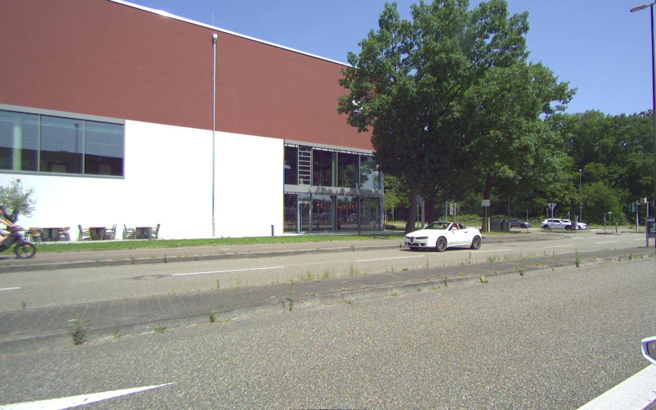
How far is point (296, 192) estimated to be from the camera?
27.2 metres

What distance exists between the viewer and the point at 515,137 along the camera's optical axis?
2204cm

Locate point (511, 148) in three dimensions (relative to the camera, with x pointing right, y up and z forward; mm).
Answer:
(13756, 4325, 25612)

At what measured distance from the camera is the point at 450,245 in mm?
15678

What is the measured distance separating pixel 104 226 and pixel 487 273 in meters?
21.3

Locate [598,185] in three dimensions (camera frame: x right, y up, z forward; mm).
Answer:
(50782, 4120, 63736)

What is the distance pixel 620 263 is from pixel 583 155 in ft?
287

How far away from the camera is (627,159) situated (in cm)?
6372

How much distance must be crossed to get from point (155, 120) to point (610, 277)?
2393 cm

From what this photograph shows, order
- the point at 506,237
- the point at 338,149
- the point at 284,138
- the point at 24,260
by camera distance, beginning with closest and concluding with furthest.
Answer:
1. the point at 24,260
2. the point at 506,237
3. the point at 284,138
4. the point at 338,149

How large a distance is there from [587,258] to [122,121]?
79.6ft

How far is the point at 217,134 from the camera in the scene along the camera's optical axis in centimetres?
2402

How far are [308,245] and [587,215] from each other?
70789mm

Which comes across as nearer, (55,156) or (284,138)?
(284,138)

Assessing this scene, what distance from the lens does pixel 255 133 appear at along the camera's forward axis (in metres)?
25.5

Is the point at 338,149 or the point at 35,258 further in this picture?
the point at 338,149

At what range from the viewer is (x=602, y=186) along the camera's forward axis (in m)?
63.3

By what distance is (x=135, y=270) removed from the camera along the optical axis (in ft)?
30.5

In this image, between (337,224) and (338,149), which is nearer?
(338,149)

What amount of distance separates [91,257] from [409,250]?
11.5 meters

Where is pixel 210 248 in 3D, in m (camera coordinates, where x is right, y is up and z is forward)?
(-4.92, -1.61, 13.80)

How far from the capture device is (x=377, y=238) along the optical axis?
19133 mm

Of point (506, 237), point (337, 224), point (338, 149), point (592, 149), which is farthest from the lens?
point (592, 149)
